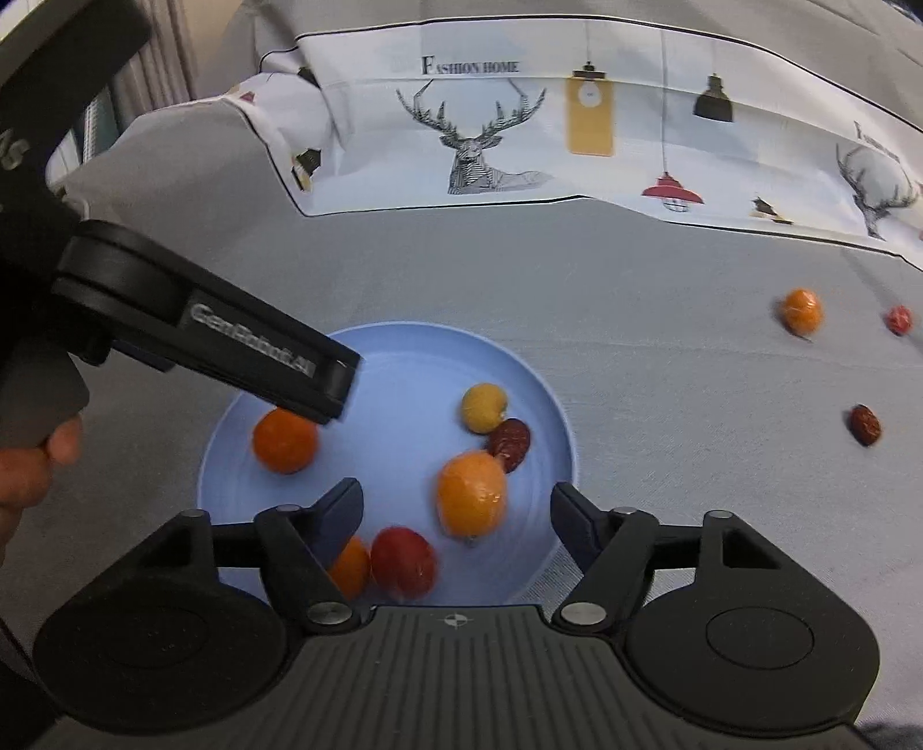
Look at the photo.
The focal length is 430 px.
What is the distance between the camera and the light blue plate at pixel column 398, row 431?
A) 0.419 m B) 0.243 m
B
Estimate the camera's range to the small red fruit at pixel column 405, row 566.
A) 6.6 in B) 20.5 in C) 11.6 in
A
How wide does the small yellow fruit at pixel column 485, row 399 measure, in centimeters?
2.4 cm
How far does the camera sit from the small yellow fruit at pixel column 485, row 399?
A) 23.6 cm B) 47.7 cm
A
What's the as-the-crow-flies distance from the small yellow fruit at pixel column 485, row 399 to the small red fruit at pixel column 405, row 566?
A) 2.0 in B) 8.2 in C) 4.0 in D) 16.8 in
C
